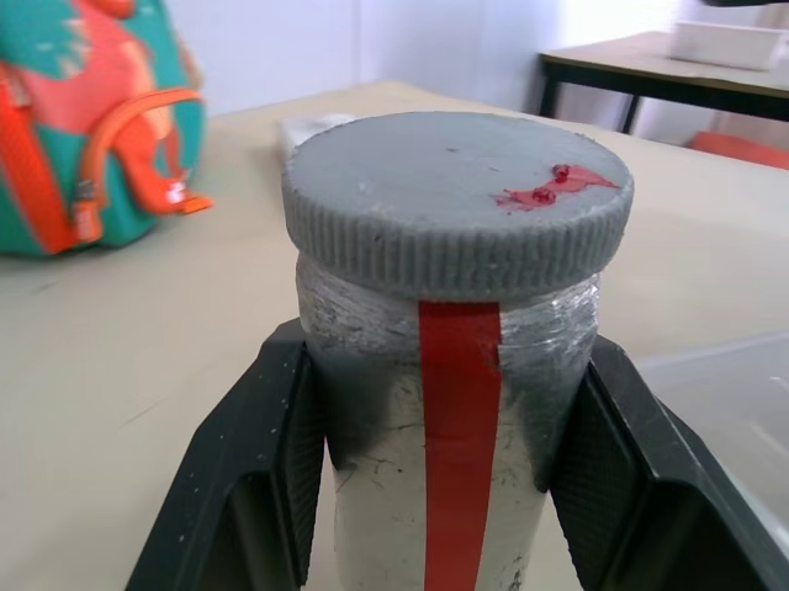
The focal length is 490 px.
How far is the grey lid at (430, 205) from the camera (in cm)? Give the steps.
Real size ≈ 4.4 cm
Opposite edges: (283, 198), (627, 215)
Apparent size = √((627 - 283)² + (215 - 198)²) = 344 px
Depth = focal length · real size / apparent size = 490 · 4.4 / 344 = 6.3 cm
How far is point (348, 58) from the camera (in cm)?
69.7
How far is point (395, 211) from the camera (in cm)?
5.6
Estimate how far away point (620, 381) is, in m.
0.068
